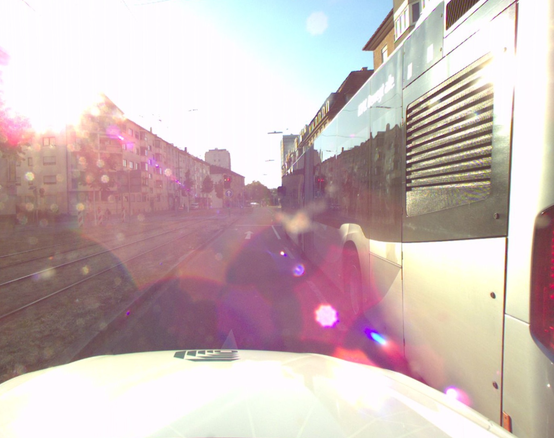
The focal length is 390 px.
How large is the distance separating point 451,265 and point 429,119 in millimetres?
951

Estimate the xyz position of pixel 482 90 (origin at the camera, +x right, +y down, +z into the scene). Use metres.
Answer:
(0.99, -0.64, 2.17)

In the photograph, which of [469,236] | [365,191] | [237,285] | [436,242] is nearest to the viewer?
[469,236]

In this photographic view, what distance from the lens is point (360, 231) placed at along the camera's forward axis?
4549 millimetres

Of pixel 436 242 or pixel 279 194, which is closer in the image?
pixel 436 242

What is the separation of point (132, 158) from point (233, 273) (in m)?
60.0

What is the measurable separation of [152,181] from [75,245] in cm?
6331

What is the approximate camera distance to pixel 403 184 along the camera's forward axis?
10.4ft

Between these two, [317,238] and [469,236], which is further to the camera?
[317,238]

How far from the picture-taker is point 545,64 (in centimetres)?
175

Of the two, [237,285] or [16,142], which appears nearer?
[237,285]

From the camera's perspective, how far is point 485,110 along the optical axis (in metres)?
2.14

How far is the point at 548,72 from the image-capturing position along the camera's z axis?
5.79 feet

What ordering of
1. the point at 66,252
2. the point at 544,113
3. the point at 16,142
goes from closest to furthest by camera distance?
the point at 544,113
the point at 66,252
the point at 16,142

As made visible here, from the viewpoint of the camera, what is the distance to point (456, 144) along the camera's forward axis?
242 centimetres

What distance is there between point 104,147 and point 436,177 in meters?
57.5

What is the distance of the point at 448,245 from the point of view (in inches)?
101

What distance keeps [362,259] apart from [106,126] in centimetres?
5670

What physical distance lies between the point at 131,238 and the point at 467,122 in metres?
16.7

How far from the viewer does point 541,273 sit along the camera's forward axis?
6.10ft

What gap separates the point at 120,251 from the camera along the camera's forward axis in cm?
1185

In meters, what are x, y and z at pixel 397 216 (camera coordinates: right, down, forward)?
(0.92, -0.03, 3.43)

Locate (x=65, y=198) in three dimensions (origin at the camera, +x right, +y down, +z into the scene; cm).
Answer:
(-3027, -287, 5087)
